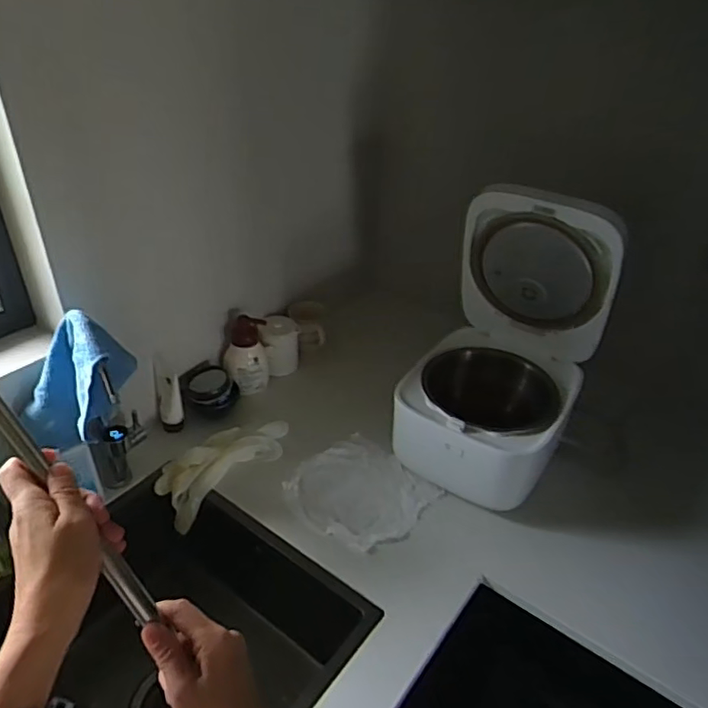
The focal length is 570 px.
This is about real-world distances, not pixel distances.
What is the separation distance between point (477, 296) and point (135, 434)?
2.132ft

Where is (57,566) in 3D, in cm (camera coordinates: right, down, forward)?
(-20.3, 14.5, 38.8)

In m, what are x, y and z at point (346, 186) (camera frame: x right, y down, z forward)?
(-0.017, -0.397, 1.345)

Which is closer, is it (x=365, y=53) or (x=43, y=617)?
(x=43, y=617)

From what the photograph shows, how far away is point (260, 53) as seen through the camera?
1.26m

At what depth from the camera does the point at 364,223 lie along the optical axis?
1379 mm

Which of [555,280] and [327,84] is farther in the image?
[327,84]

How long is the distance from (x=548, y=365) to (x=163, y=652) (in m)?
0.83

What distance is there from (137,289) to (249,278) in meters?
0.27

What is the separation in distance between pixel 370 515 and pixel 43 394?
0.52 meters

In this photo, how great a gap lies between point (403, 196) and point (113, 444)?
2.554 ft

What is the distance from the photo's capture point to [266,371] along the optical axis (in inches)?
45.63

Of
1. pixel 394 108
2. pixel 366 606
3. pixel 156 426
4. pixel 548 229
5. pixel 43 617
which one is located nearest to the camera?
pixel 43 617

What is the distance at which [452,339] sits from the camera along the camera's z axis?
3.708 ft

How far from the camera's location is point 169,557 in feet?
3.63

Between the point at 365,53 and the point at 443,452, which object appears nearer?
the point at 443,452

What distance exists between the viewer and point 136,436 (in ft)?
3.12

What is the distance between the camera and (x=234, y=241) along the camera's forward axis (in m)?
1.09

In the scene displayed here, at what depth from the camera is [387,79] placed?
46.16 inches

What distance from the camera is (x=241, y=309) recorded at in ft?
3.75

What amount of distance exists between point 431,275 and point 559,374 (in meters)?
0.35

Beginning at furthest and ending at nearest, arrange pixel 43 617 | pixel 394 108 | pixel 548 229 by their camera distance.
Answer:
pixel 394 108
pixel 548 229
pixel 43 617

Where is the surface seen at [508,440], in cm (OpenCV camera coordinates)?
(23.0, 12.9, 84.3)
